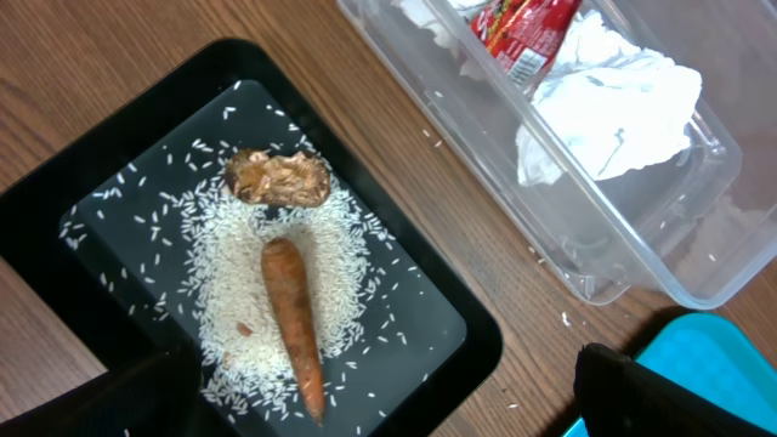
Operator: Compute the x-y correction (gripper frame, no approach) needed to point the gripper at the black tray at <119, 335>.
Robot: Left: 17 centimetres, down: 10 centimetres.
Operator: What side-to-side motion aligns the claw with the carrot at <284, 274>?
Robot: Left: 6 centimetres.
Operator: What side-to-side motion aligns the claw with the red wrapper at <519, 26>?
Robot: Right: 9 centimetres.
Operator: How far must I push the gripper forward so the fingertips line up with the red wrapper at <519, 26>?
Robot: ~25 centimetres.
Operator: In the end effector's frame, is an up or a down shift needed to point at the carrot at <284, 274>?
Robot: Down.
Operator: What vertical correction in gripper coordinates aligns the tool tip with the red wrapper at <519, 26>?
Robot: Up: 7 centimetres.
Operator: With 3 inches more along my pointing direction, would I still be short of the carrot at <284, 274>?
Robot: Yes.
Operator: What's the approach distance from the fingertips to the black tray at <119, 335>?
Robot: ~11 centimetres.
